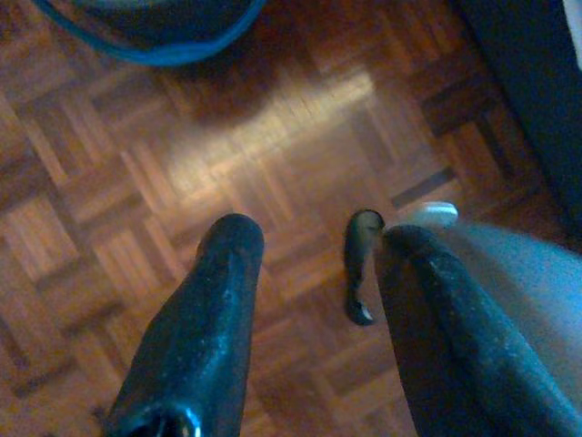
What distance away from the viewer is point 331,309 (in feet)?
2.050

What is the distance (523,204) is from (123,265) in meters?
0.677

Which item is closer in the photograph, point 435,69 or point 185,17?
point 185,17

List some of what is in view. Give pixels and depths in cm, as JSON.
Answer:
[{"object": "parquet floor", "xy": [292, 181], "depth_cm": 61.1}]

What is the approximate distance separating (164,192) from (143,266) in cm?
12.9

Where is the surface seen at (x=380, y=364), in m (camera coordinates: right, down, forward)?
(0.149, 0.246, 0.627)

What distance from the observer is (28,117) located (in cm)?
60.8

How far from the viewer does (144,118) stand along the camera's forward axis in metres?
0.605

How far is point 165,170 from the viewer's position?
24.08 inches

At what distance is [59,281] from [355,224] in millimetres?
504

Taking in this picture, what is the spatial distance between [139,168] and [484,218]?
578 millimetres

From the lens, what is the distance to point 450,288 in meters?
0.066

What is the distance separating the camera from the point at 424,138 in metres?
0.604

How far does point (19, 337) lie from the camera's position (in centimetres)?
62.5

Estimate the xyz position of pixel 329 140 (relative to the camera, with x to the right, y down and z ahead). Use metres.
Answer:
(0.061, -0.129, 0.607)

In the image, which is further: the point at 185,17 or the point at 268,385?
the point at 268,385

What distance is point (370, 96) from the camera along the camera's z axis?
60.0 centimetres
